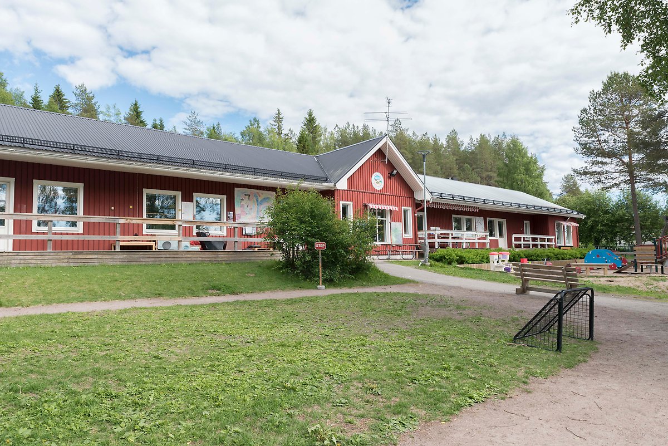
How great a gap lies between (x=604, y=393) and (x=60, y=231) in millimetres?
16194

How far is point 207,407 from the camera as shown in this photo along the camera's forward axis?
394cm

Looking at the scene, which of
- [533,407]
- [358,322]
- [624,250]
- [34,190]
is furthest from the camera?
[624,250]

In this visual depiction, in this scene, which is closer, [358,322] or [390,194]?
[358,322]

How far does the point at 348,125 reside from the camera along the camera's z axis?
6112cm

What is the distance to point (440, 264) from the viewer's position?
64.7ft

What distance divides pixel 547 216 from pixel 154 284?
3162 centimetres

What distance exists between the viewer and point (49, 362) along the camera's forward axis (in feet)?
16.3

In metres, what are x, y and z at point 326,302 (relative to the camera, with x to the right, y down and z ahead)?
(-0.18, 1.87, 10.25)

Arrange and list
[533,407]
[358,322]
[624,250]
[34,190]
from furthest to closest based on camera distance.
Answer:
1. [624,250]
2. [34,190]
3. [358,322]
4. [533,407]

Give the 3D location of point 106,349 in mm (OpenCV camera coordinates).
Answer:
(-2955, 1649, 5621)

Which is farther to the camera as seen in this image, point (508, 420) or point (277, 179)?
point (277, 179)

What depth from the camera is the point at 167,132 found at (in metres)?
21.1

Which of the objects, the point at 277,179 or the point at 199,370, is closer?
the point at 199,370

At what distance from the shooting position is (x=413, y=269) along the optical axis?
1795cm

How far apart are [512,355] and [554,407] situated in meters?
1.82

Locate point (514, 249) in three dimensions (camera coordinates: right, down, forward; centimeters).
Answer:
(1145, 166, 2750)

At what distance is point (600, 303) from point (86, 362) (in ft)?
37.7

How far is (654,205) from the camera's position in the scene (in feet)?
137

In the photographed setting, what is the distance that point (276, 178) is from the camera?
18953 mm

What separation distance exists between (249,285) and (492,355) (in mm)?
7737

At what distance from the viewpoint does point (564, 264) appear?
87.6 ft

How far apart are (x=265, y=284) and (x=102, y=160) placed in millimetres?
7637
